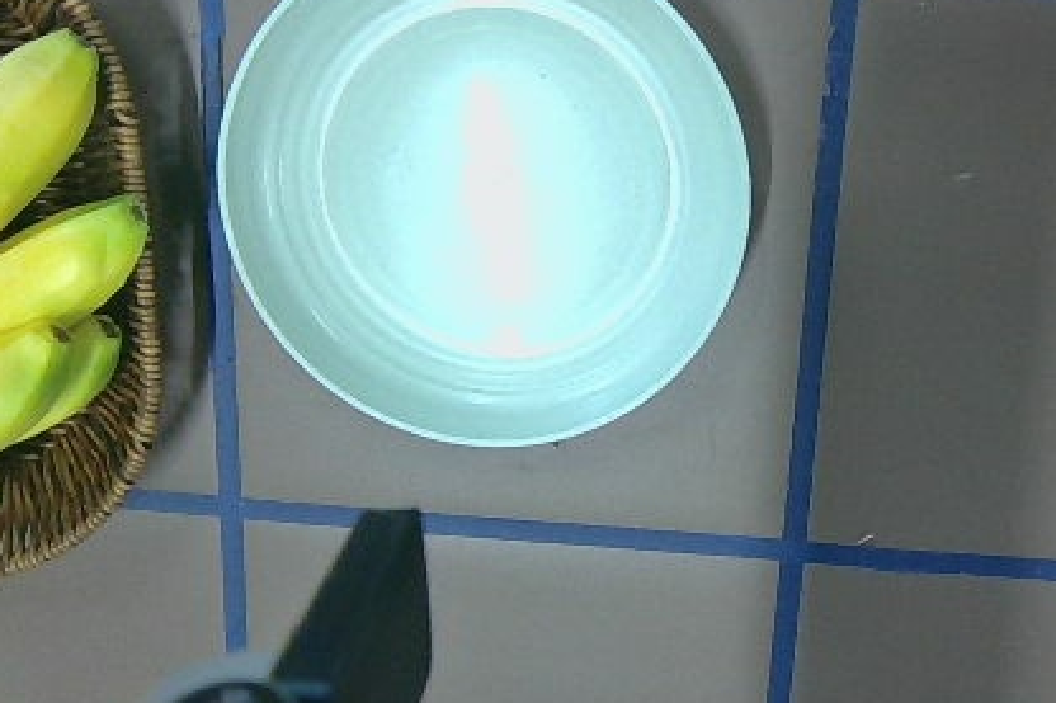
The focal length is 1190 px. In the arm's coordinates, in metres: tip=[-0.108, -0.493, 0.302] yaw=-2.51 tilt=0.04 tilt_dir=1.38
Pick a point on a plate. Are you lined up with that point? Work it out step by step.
Plate: at (486, 158)
Where the gripper would land: (767, 159)
Gap right in the image: about -0.106 m
Gap up in the image: about 0.002 m
Image right, in the arm's axes = (cos(yaw), sin(yaw)) = (cos(-2.51), sin(-2.51)) = (-0.807, -0.590)
Image up, in the arm's axes = (-sin(yaw), cos(yaw)) = (0.590, -0.807)
Move = gap right * image right + gap up * image up = -0.106 * (-0.807, -0.590) + 0.002 * (0.590, -0.807) = (0.087, 0.061) m
Goal = tip + move = (-0.108, -0.493) + (0.087, 0.061) = (-0.021, -0.432) m
Length of the move = sqrt(0.087^2 + 0.061^2) = 0.106 m
Lined up (within 0.02 m)? 0.106 >= 0.02, so no
